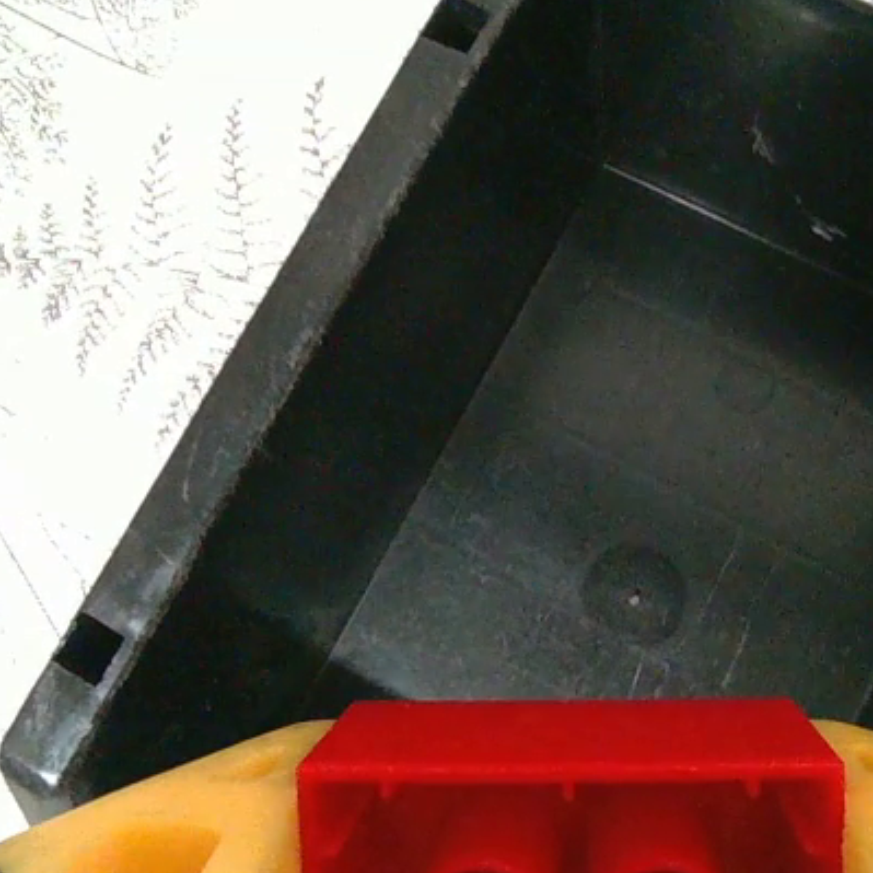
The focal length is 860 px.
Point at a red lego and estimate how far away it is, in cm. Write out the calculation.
Position in the image: (572, 823)
Opposite edges: (300, 833), (843, 833)
Apparent size = 843 - 300 = 543 px
Actual size ≈ 4.3 cm
Depth = focal length × actual size / apparent size = 860 × 4.3 / 543 = 6.8 cm
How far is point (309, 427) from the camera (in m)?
0.113
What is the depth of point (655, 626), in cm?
16.9
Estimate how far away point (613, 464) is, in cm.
17.4
